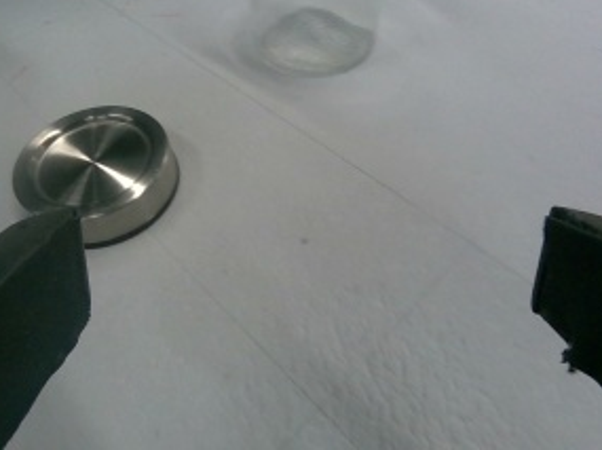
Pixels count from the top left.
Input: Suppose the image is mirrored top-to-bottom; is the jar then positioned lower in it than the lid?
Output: Yes
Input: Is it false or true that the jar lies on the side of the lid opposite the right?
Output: False
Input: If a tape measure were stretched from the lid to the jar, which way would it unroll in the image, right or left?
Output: Right
